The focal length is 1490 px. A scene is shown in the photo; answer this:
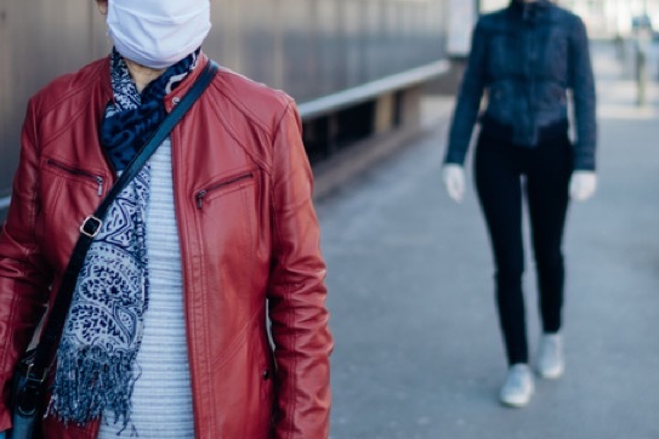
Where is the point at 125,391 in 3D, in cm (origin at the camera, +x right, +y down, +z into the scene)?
(-34, 29, 252)

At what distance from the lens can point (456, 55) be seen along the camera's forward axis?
2880 cm

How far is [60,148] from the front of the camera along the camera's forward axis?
2607 mm

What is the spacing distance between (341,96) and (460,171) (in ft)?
23.9

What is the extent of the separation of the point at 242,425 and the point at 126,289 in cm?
31

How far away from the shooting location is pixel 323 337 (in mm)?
2657

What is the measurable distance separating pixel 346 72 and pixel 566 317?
20.4 feet

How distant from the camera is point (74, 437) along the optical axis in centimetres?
259

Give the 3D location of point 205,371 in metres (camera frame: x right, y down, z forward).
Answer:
(-0.21, 0.26, 2.53)

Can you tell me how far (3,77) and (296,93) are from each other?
19.3 ft

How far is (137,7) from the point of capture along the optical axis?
2603 mm

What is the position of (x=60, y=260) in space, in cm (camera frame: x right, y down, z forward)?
(-46, 7, 259)

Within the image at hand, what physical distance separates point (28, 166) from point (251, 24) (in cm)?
738

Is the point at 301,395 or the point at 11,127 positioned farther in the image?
the point at 11,127

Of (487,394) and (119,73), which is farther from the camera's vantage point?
(487,394)

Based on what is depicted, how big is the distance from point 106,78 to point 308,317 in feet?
1.82

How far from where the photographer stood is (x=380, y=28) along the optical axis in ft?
53.6

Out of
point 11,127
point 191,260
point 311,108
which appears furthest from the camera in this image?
point 311,108

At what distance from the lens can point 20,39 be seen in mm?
6050

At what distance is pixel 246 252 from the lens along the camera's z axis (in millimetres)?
2571

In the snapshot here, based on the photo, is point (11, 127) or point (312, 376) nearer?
point (312, 376)

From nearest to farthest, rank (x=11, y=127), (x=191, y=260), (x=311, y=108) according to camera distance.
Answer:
(x=191, y=260) < (x=11, y=127) < (x=311, y=108)

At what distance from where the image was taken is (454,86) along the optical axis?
29162 millimetres
